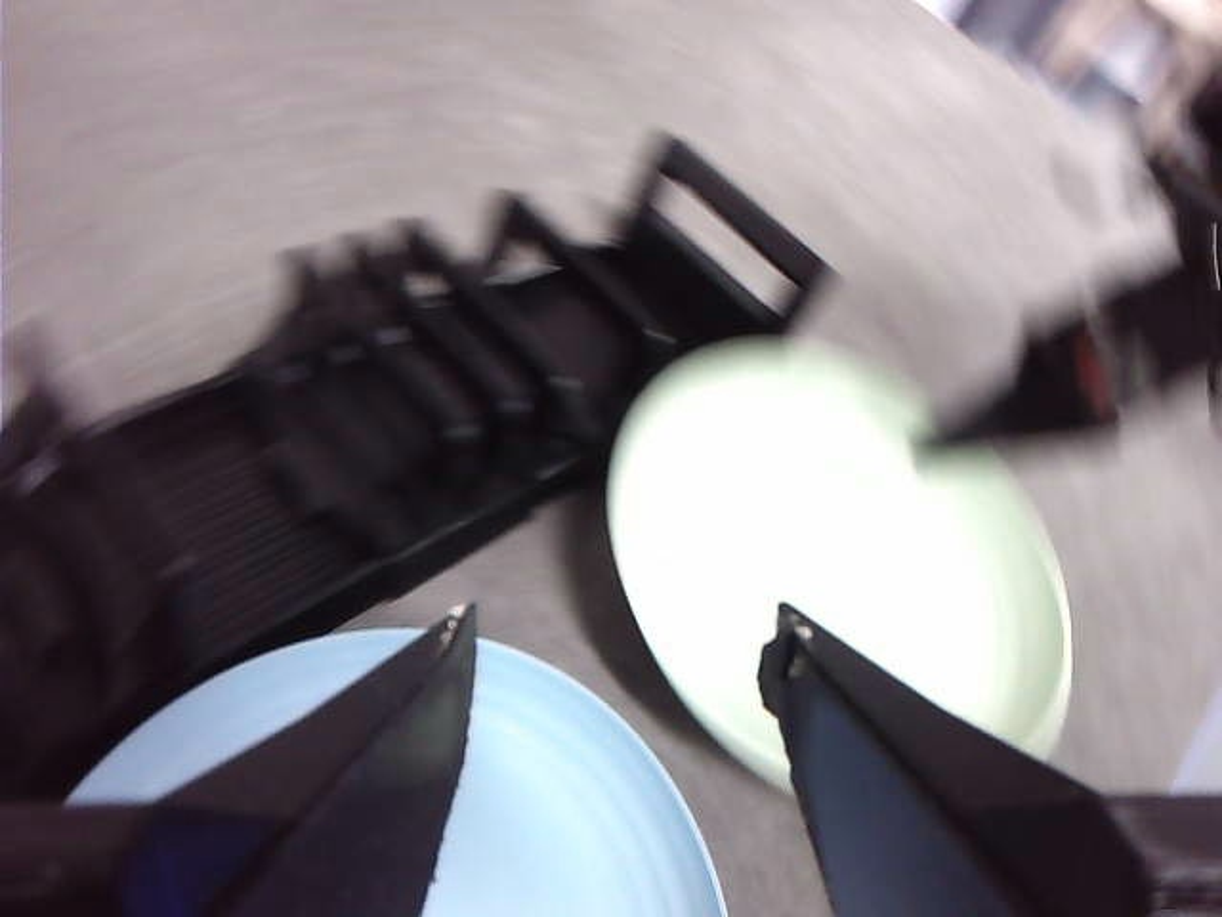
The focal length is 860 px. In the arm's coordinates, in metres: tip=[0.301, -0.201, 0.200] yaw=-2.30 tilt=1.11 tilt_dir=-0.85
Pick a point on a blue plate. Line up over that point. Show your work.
Blue plate: pixel (537, 805)
Spot straight below the gripper: below the picture
Gap right in the picture ≈ 0.012 m
Gap up in the picture ≈ 0.043 m
Picture right, in the arm's axes = (cos(yaw), sin(yaw)) = (cos(-2.30), sin(-2.30)) = (-0.666, -0.746)
Picture up, in the arm's axes = (-sin(yaw), cos(yaw)) = (0.746, -0.666)
Move = gap right × picture right + gap up × picture up = 0.012 × (-0.666, -0.746) + 0.043 × (0.746, -0.666) = (0.024, -0.038) m
Goal = tip + move = (0.301, -0.201) + (0.024, -0.038) = (0.325, -0.239) m
Length of the move = √(0.024² + (-0.038)²) = 0.045 m
Lined up already (within 0.02 m)? 0.045 ≥ 0.02, so no
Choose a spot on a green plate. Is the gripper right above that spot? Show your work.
Green plate: pixel (841, 554)
Spot straight below the gripper: below the picture
Gap right in the picture ≈ 0.148 m
Gap up in the picture ≈ 0.170 m
Picture right, in the arm's axes = (cos(yaw), sin(yaw)) = (cos(-2.30), sin(-2.30)) = (-0.666, -0.746)
Picture up, in the arm's axes = (-sin(yaw), cos(yaw)) = (0.746, -0.666)
Move = gap right × picture right + gap up × picture up = 0.148 × (-0.666, -0.746) + 0.170 × (0.746, -0.666) = (0.028, -0.224) m
Goal = tip + move = (0.301, -0.201) + (0.028, -0.224) = (0.329, -0.425) m
Length of the move = √(0.028² + (-0.224)²) = 0.226 m
Lined up (within 0.02 m)? 0.226 ≥ 0.02, so no
